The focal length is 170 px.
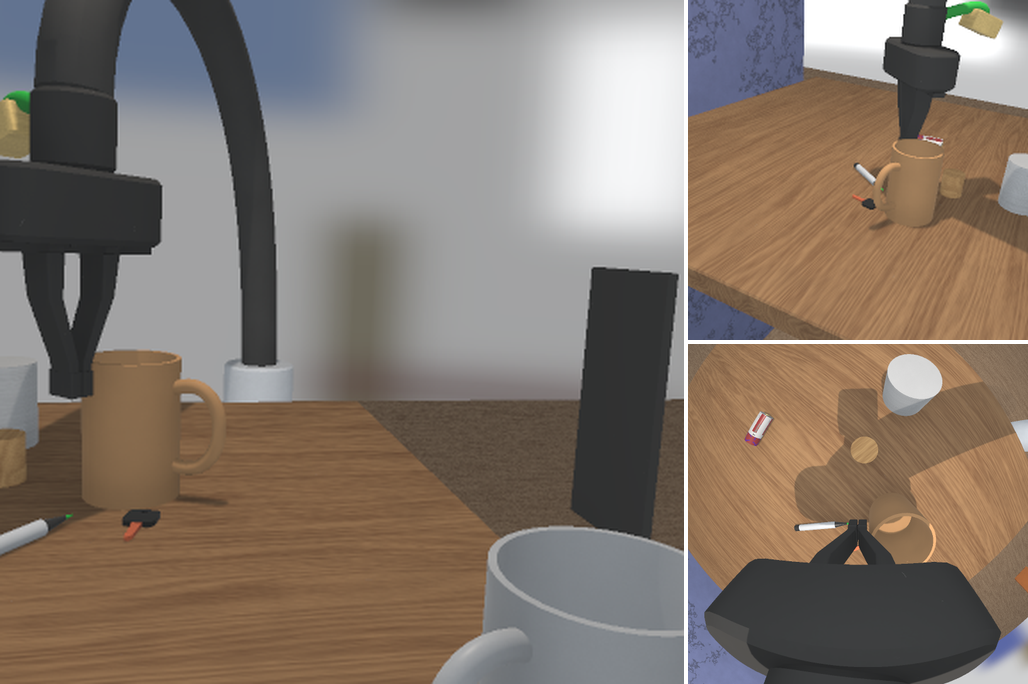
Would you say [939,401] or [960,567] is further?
[960,567]

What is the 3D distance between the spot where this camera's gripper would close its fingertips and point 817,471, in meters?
0.115

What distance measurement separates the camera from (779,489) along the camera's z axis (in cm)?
24.4

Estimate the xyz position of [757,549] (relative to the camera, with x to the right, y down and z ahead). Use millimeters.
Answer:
(-200, 70, 284)

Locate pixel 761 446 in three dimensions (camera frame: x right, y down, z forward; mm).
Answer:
(-159, -109, 224)

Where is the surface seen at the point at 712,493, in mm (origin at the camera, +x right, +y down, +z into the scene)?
(-312, -43, 256)

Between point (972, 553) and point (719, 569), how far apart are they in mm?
604

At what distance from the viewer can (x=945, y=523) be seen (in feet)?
0.795

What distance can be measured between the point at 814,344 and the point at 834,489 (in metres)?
0.255

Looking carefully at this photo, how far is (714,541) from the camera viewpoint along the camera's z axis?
294 millimetres

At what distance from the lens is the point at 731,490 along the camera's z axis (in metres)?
0.250

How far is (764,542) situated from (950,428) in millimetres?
370

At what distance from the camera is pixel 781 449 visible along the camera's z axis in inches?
8.80

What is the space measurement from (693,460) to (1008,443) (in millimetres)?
654

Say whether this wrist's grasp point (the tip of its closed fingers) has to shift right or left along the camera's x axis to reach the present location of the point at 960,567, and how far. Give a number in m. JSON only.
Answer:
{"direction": "right", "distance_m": 0.199}

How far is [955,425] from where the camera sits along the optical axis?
193mm

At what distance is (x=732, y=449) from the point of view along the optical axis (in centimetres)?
22.6

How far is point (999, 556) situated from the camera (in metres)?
1.275

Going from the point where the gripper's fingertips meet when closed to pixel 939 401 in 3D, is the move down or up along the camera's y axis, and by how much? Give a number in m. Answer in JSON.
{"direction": "up", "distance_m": 0.185}

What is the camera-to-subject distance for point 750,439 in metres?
0.197

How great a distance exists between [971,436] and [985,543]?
0.199m

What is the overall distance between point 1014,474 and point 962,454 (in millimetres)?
134
